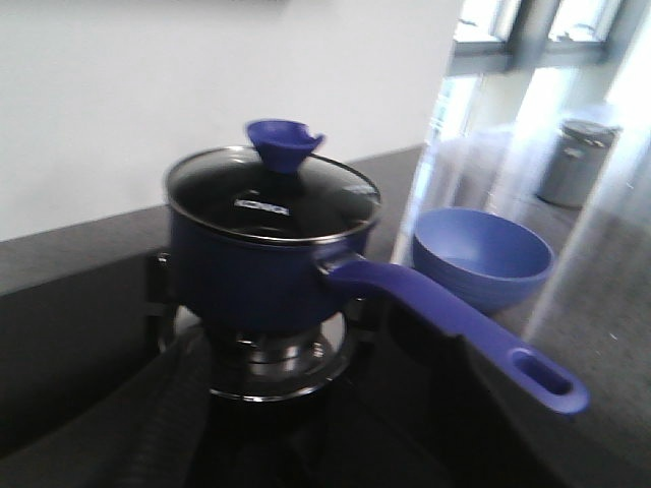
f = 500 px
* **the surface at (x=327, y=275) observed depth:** 33 centimetres
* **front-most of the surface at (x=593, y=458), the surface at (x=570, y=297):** the surface at (x=593, y=458)
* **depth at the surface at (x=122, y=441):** 7 centimetres
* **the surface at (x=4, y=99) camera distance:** 46 centimetres
